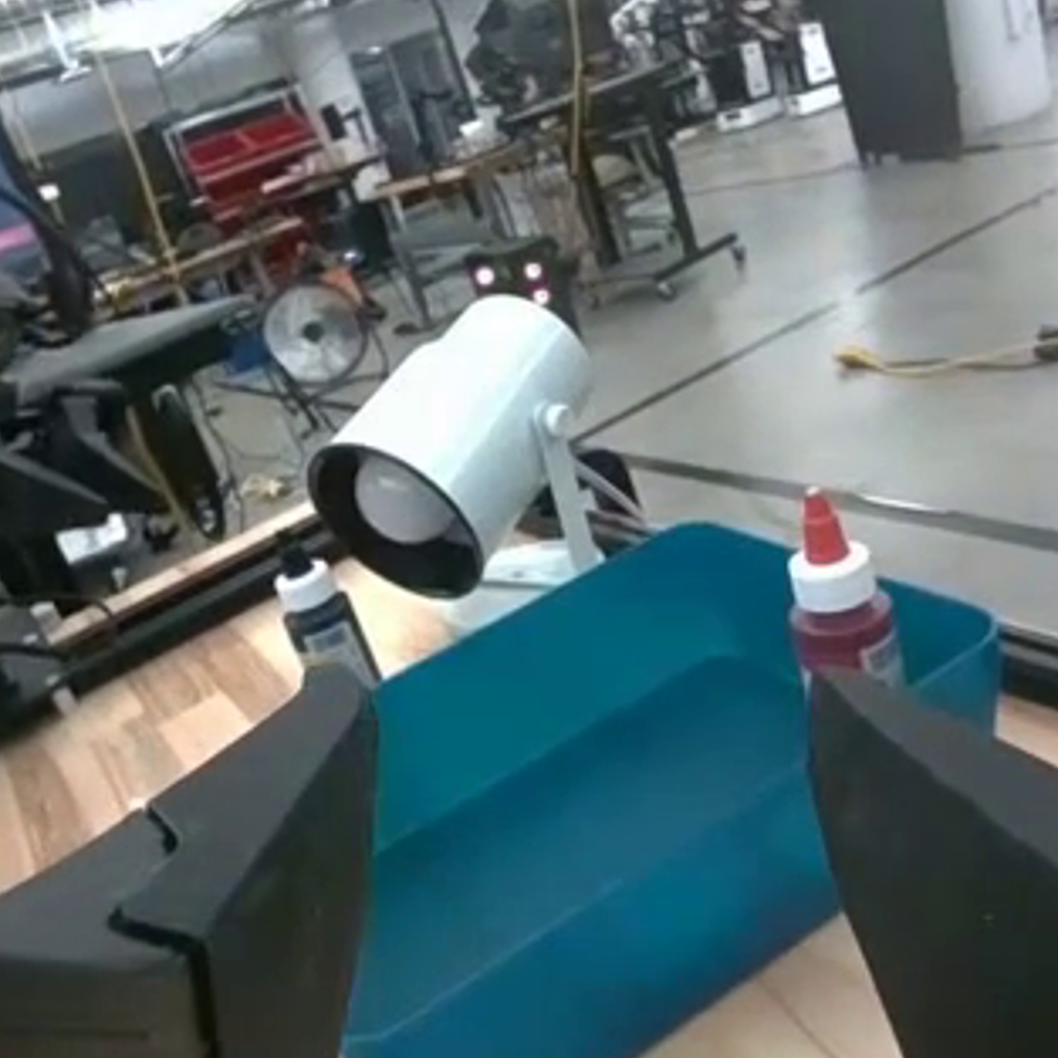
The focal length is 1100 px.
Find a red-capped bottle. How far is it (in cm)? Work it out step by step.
Position in the image: (843, 610)
Opposite edges: (796, 588), (880, 588)
Size in pixels = 880 - 796 = 84 px
Physical size ~ 2.8 cm
Depth = focal length * physical size / size in pixels = 1100 * 2.8 / 84 = 36.7 cm
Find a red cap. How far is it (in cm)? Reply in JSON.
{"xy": [819, 525], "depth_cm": 37.4}
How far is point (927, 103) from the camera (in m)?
4.839
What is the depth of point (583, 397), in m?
0.635
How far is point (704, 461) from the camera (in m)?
3.270
